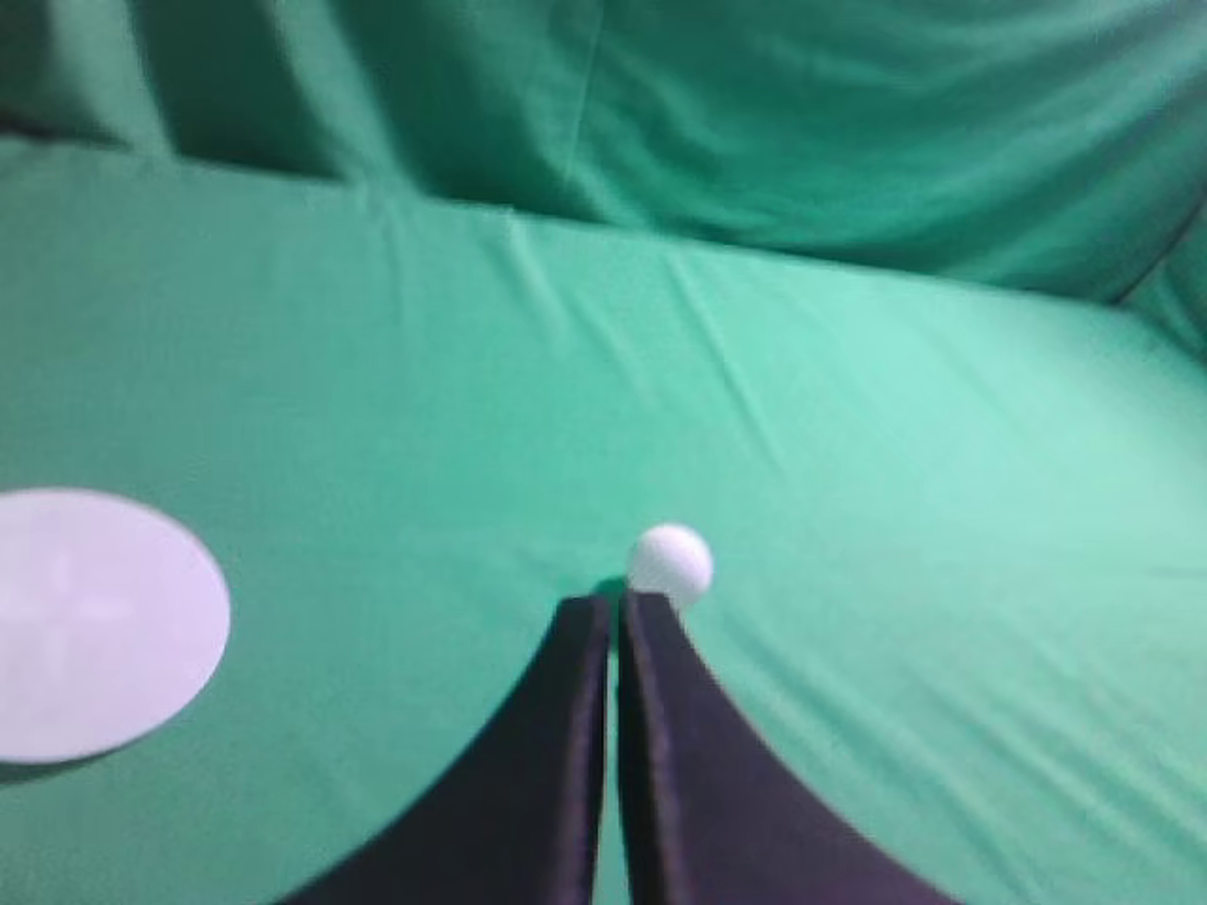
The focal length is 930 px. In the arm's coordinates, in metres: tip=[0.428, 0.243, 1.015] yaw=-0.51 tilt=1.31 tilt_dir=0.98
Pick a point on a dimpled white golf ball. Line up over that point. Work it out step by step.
Dimpled white golf ball: pixel (672, 557)
Where the gripper would land: below the picture
Gap right in the picture ≈ 0.083 m
Gap up in the picture ≈ 0.219 m
Picture right, in the arm's axes = (cos(yaw), sin(yaw)) = (cos(-0.51), sin(-0.51)) = (0.873, -0.488)
Picture up, in the arm's axes = (-sin(yaw), cos(yaw)) = (0.488, 0.873)
Move = gap right · picture right + gap up · picture up = 0.083 · (0.873, -0.488) + 0.219 · (0.488, 0.873) = (0.179, 0.151) m
Target = tip + move = (0.428, 0.243) + (0.179, 0.151) = (0.607, 0.394) m
Length of the move = √(0.179² + 0.151²) = 0.234 m
Lined up already (within 0.02 m)? 0.234 ≥ 0.02, so no
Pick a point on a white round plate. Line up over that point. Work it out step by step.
White round plate: pixel (115, 602)
Where the gripper would land: below the picture
Gap right in the picture ≈ -0.132 m
Gap up in the picture ≈ 0.163 m
Picture right, in the arm's axes = (cos(yaw), sin(yaw)) = (cos(-0.51), sin(-0.51)) = (0.873, -0.488)
Picture up, in the arm's axes = (-sin(yaw), cos(yaw)) = (0.488, 0.873)
Move = gap right · picture right + gap up · picture up = -0.132 · (0.873, -0.488) + 0.163 · (0.488, 0.873) = (-0.036, 0.207) m
Target = tip + move = (0.428, 0.243) + (-0.036, 0.207) = (0.392, 0.450) m
Length of the move = √((-0.036)² + 0.207²) = 0.210 m
Lined up already (within 0.02 m)? 0.210 ≥ 0.02, so no
